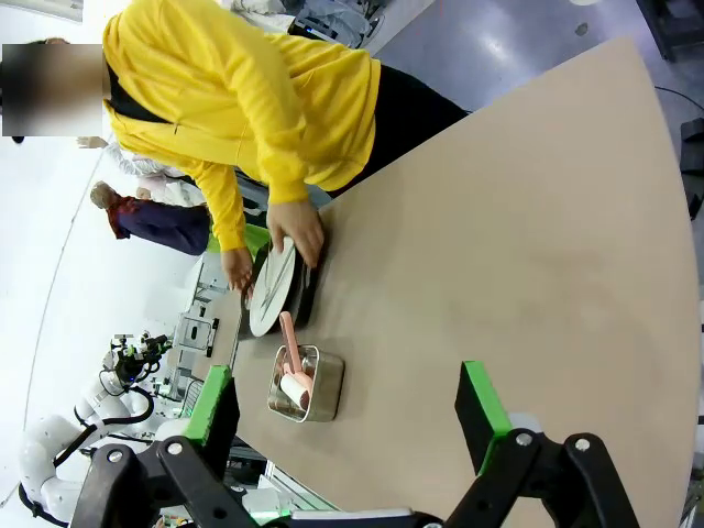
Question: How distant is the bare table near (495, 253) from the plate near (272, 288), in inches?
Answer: 27.1 in

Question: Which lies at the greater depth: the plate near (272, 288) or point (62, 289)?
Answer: Point (62, 289)

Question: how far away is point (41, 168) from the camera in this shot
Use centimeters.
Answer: 284.0 cm

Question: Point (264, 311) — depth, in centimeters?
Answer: 102.0 cm

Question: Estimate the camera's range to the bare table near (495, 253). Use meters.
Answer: 0.442 m

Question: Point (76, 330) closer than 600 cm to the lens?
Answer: Yes

